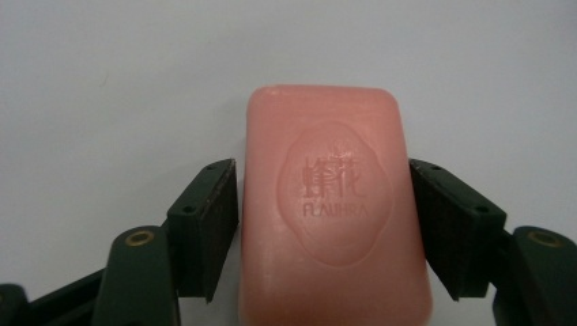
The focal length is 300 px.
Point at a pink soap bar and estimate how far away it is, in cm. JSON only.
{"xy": [335, 270], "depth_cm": 7.3}
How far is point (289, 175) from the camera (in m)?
0.080
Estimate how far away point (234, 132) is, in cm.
12.3
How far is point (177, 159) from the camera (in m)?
0.116
